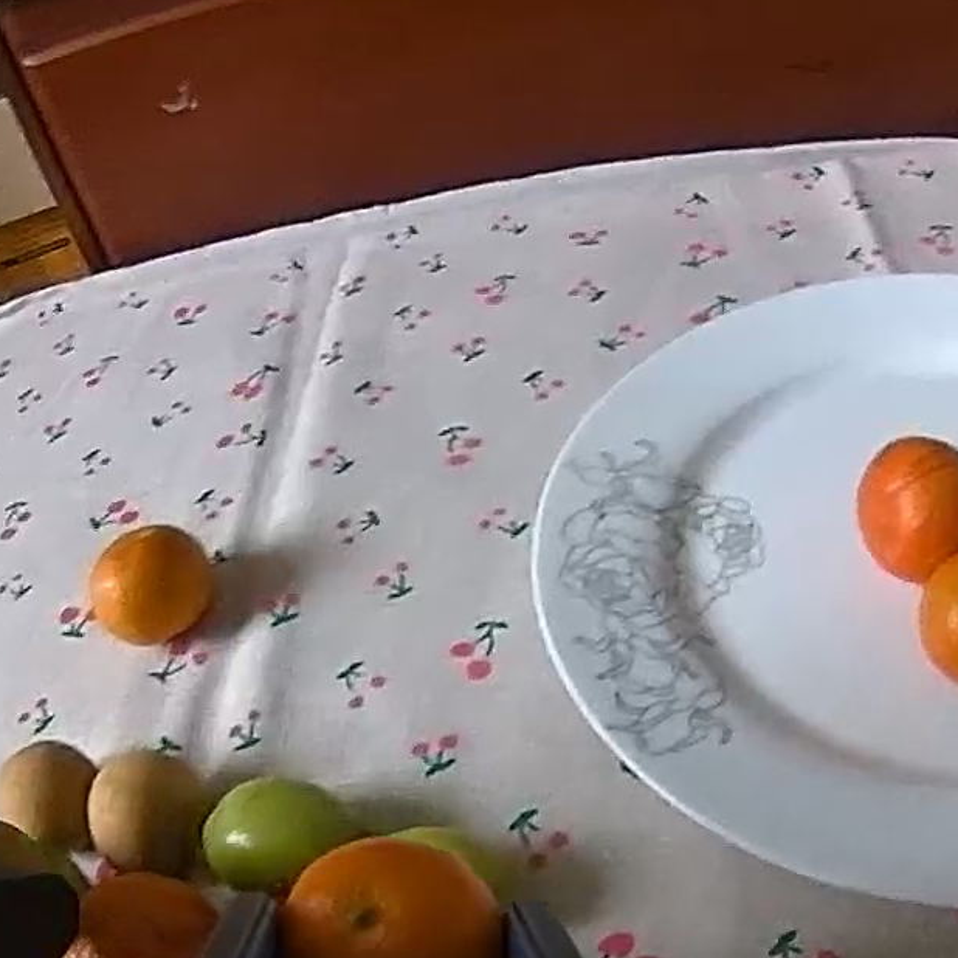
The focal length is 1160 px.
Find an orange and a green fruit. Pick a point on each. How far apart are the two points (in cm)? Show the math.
Orange: pixel (386, 935), depth ~ 13.2 cm
Green fruit: pixel (265, 830), depth ~ 23.3 cm
Gap across the image ~ 2.5 cm
Depth gap = 23.3 - 13.2 = 10.1 cm
Straight-line distance = sqrt(gap across the image**2 + depth gap**2) = sqrt(2.5**2 + 10.1**2) = 10.4 cm
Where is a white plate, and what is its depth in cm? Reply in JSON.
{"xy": [723, 627], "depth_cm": 25.6}
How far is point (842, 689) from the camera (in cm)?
23.5
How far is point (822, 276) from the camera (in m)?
0.340
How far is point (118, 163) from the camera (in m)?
0.431
